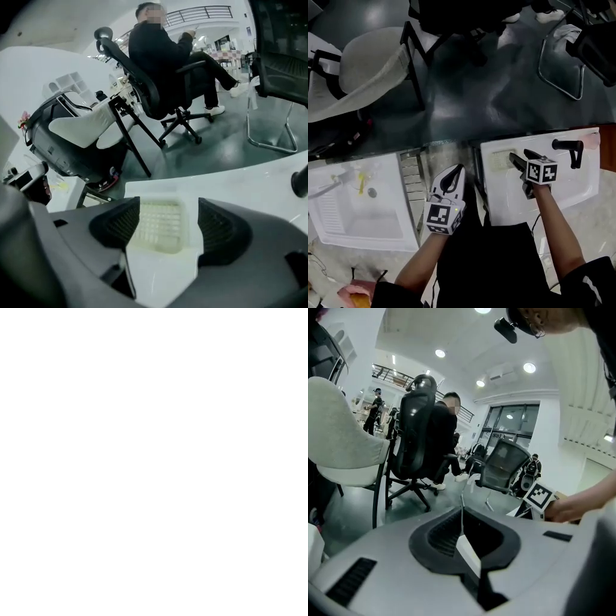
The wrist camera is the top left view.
Tell me how far into the scene the dish @ (157, 225) sits, measured from the camera. Report lengths in millimeters.
It's 135 millimetres away.
Which has the larger depth value, point (146, 146) or point (193, 144)?
Point (146, 146) is further.
what depth is point (134, 150) at
Report lengths in millimeters.
Roughly 653 millimetres.
Compute the norm of the vector from the dish @ (157, 225) to point (146, 146). Report lengths in millimeters.
I get 1036 millimetres.
Point (230, 182) vs point (152, 227), which is nearer the lens?
That would be point (230, 182).
Is point (161, 221) nearer the camera than point (87, 164) is? Yes or no?
Yes
